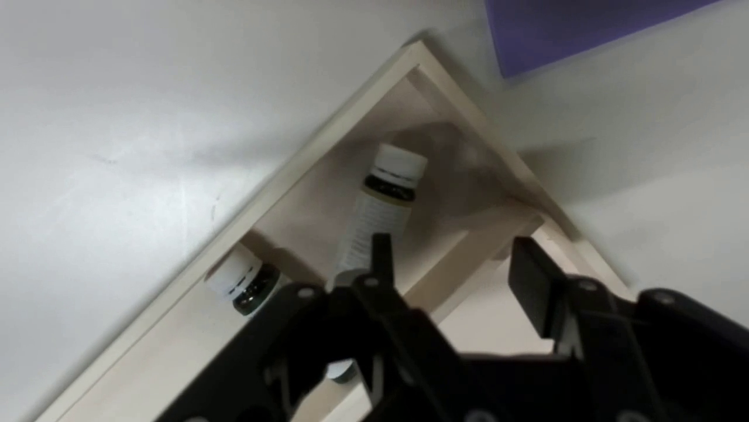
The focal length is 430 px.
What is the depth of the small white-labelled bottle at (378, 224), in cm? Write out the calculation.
Real span: about 2.2 cm
Endpoints: (353, 214), (402, 233)
Span in the image = sqrt((402 - 353)^2 + (233 - 214)^2) = 53 px
Distance from the camera = focal length * real span / span in the image = 430 * 2.2 / 53 = 17.8 cm
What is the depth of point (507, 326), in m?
0.232
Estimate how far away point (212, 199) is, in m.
0.184
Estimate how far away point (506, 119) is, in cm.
20.0
